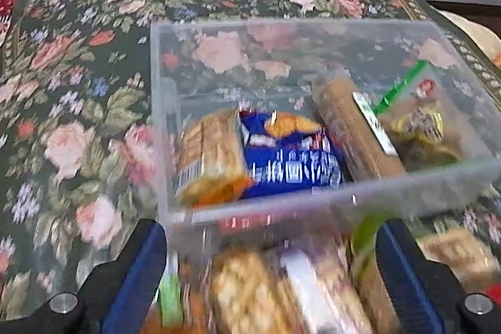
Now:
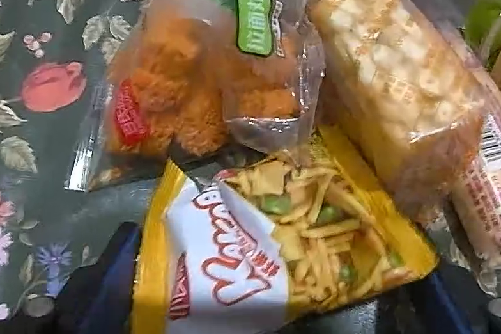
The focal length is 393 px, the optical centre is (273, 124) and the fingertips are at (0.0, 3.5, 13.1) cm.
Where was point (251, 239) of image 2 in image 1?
out of view
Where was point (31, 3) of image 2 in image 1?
[36, 249]
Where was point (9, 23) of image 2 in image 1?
[25, 266]
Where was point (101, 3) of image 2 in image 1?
[83, 251]
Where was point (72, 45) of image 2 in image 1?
[70, 284]
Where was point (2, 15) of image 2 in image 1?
[18, 259]
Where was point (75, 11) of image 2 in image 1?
[67, 256]
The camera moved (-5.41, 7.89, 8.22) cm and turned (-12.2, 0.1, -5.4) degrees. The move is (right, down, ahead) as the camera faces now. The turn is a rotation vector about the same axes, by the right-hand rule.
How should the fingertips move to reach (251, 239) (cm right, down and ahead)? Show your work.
Match in image 1: out of view, so can't triangulate
Estimated depth ≈ 10.3 cm
Right of the camera = (x − centre x) × depth ÷ focal length = (251 − 273) × 10.3 ÷ 393 = -0.6 cm
Down from the camera = (y − centre y) × depth ÷ focal length = (239 − 124) × 10.3 ÷ 393 = 3.0 cm
Offset = (right, down, depth) − fingertips = (-0.6, 3.0, 10.3) − (0.0, 3.5, 13.1) = (-0.6, -0.5, -2.8) cm
Between the fingers? maybe
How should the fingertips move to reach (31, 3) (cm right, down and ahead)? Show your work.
Match in image 1: (36, 249)
Lens distortion: too large to triangulate
Estimated depth ≈ 15.6 cm
Right of the camera ≈ -11.6 cm
Down from the camera ≈ -5.8 cm
Offset = (right, down, depth) − fingertips = (-11.6, -5.8, 15.6) − (0.0, 3.5, 13.1) = (-11.6, -9.3, 2.5) cm
Between the fingers? no
